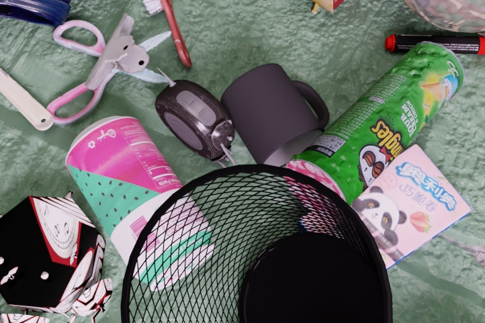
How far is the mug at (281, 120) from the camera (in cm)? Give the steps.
Edge pixels: (250, 69), (303, 150)
Real size across the view ≈ 10.4 cm
Size in pixels = √((303 − 250)² + (150 − 69)²) = 97 px
Focal length ≈ 620 px
Depth = focal length × real size ÷ size in pixels = 620 × 10.4 ÷ 97 = 66.5 cm
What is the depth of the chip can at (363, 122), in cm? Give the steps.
Edge pixels: (316, 181), (454, 55)
Real size across the view ≈ 19.1 cm
Size in pixels = √((454 − 316)² + (181 − 55)²) = 187 px
Depth = focal length × real size ÷ size in pixels = 620 × 19.1 ÷ 187 = 63.3 cm
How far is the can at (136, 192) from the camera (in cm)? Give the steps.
Edge pixels: (91, 124), (188, 275)
Real size across the view ≈ 18.0 cm
Size in pixels = √((188 − 91)² + (275 − 124)²) = 179 px
Depth = focal length × real size ÷ size in pixels = 620 × 18.0 ÷ 179 = 62.3 cm
